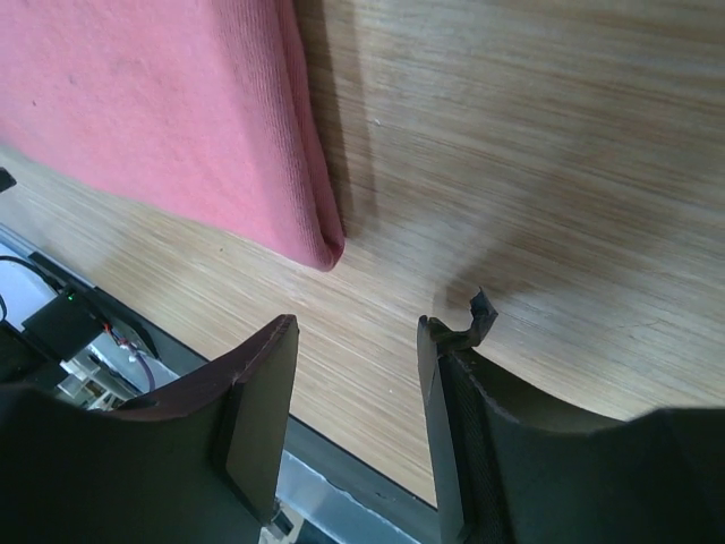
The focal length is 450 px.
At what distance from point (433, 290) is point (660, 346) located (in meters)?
0.064

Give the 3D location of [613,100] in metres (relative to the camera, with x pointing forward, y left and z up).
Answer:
(0.079, -0.045, 0.031)

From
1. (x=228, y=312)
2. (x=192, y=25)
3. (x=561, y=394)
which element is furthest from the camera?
(x=228, y=312)

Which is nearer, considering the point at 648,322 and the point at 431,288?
the point at 648,322

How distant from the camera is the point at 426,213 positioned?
12.4 cm

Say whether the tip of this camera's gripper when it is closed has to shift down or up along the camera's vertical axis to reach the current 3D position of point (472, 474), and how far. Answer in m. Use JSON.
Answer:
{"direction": "down", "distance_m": 0.019}

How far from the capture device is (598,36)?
7.3cm

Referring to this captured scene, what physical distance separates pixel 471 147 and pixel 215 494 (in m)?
0.086

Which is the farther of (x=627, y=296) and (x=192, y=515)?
(x=627, y=296)

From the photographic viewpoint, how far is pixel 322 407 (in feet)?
1.004

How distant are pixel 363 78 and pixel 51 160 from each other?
0.598 feet

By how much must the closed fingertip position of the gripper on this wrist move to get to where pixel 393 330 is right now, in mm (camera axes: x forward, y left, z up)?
(29, -15, -6)

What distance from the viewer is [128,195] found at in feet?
0.623

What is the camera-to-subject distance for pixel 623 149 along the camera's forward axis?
0.083 metres

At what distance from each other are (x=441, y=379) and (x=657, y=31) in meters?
0.083

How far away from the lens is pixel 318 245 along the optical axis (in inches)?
5.22

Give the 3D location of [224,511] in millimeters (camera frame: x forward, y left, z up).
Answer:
(77, 24, -42)

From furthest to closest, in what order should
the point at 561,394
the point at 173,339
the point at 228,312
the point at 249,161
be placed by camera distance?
1. the point at 173,339
2. the point at 228,312
3. the point at 561,394
4. the point at 249,161

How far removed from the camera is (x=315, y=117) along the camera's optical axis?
0.122 meters

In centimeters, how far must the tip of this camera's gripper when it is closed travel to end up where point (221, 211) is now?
6.1

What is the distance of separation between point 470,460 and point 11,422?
7.2 cm

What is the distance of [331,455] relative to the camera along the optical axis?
1.232ft

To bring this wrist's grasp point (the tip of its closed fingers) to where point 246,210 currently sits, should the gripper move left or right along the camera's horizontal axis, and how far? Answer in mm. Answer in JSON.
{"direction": "left", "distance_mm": 35}

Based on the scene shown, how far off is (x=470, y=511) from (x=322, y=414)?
247mm

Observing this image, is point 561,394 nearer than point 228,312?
Yes

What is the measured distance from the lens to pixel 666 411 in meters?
0.035

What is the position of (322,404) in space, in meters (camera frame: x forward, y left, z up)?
(0.300, 0.028, -0.090)
